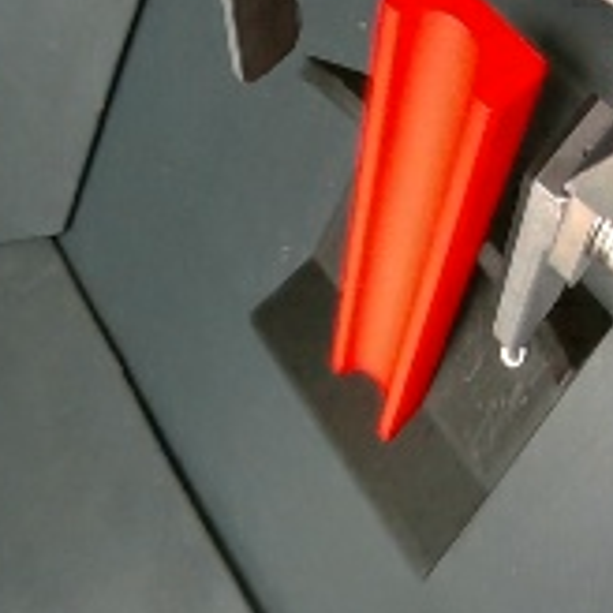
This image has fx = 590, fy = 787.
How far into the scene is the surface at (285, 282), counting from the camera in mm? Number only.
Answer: 289
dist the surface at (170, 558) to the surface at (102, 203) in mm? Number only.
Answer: 181
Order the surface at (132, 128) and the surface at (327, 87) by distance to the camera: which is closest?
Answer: surface at (327, 87)
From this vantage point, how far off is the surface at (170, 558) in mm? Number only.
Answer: 355
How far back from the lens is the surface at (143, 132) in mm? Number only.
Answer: 373
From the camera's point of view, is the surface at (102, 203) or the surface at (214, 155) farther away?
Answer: surface at (102, 203)
